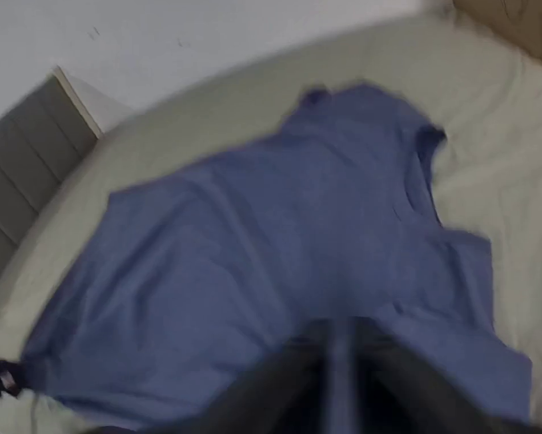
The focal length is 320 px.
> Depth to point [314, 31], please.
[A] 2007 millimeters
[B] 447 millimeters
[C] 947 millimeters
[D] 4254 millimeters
C
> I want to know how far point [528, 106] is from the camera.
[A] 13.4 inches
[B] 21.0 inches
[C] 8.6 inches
A
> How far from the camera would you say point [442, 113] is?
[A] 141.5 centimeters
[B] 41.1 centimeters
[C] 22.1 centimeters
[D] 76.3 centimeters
B
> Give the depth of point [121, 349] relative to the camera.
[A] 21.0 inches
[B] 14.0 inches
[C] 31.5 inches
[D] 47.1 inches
B
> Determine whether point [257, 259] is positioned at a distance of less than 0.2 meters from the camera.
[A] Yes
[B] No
B
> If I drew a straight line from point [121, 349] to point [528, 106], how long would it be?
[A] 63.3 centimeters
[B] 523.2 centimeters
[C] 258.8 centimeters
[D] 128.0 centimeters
A
